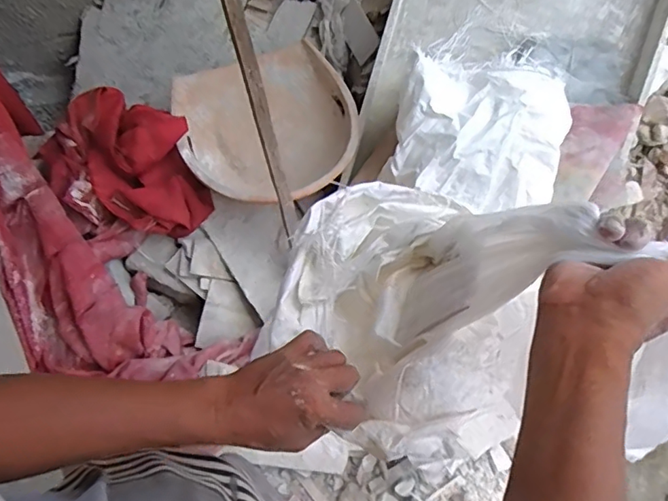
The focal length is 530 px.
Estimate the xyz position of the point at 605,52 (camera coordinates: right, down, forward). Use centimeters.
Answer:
(66.5, -48.6, 129.0)

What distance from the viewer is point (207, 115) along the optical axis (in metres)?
1.301

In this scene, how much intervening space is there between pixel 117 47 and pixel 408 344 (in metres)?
1.326

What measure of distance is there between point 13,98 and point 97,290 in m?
0.512

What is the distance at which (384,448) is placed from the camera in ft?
1.553

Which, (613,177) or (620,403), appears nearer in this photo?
(620,403)

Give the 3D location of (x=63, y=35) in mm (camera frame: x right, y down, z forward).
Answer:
(-730, -580, 1393)

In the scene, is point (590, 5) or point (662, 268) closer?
point (662, 268)

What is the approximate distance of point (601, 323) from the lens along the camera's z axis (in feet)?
1.124

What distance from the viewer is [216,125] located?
1.309 m

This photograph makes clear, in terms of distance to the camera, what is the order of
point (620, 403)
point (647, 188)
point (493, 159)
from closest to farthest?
point (620, 403) < point (493, 159) < point (647, 188)

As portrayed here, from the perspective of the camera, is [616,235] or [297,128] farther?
[297,128]

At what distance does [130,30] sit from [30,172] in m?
0.529

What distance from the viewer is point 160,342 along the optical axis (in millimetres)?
1245

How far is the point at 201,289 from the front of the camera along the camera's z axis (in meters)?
1.295

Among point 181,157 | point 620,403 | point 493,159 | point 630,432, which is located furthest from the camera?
point 181,157

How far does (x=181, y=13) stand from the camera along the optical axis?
1391 mm

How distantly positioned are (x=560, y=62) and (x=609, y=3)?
20.6 centimetres

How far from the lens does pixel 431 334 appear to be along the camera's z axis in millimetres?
480

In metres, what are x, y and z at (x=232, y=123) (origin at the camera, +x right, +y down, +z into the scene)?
(-0.256, -0.322, 1.324)

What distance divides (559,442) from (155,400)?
1.006 ft

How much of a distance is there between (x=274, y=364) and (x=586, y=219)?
11.24 inches

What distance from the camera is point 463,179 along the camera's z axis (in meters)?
1.102
